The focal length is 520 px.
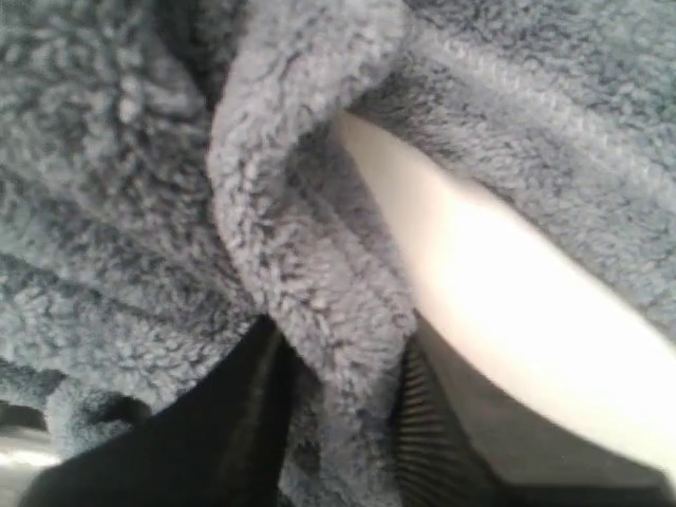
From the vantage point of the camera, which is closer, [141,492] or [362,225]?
[141,492]

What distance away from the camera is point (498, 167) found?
10.5 cm

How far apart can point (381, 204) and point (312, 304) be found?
0.097 ft

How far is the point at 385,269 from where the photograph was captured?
112 millimetres

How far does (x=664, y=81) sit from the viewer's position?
92mm

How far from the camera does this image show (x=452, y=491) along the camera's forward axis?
2.54 inches

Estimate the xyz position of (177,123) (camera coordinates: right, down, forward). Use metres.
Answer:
(-0.031, -0.021, 0.101)

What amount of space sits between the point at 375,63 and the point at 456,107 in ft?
0.073

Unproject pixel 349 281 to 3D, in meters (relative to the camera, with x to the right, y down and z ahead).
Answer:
(0.003, 0.011, 0.106)

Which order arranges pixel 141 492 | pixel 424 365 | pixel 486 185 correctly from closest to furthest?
pixel 141 492 → pixel 424 365 → pixel 486 185

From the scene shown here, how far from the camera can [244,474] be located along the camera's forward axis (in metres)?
0.062

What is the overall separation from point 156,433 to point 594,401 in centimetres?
8.9

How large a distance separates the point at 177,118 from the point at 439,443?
0.241 feet

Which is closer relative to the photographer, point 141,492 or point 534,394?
point 141,492

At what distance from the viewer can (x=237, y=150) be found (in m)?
0.096

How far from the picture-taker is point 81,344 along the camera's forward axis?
0.123 meters

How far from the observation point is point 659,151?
0.311 feet
